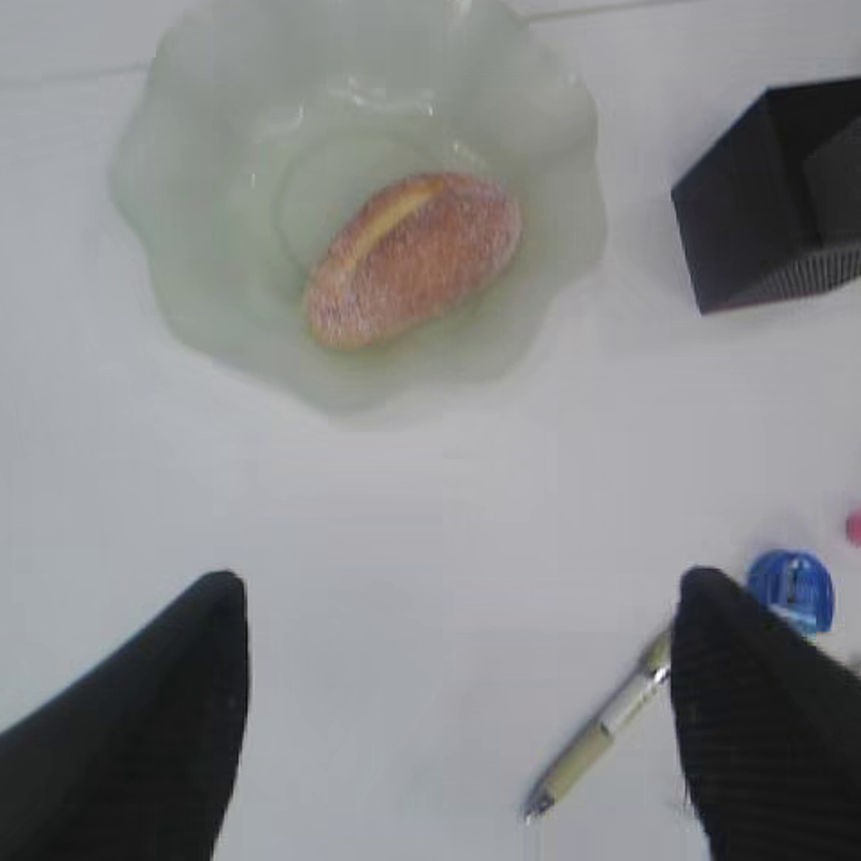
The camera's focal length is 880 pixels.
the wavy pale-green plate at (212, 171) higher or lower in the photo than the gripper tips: Higher.
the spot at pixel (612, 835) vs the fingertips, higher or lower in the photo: Lower.
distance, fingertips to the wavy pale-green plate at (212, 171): 34.7 cm.
